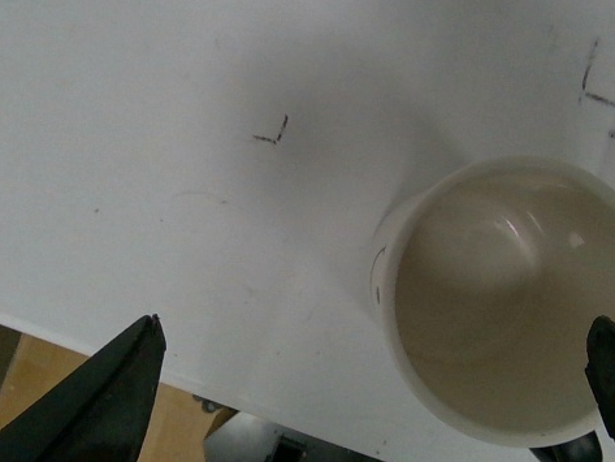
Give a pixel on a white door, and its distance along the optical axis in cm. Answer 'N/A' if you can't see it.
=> N/A
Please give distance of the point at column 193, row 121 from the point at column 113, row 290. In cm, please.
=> 8.9 cm
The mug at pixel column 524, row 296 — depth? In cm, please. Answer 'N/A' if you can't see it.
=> 24.6 cm
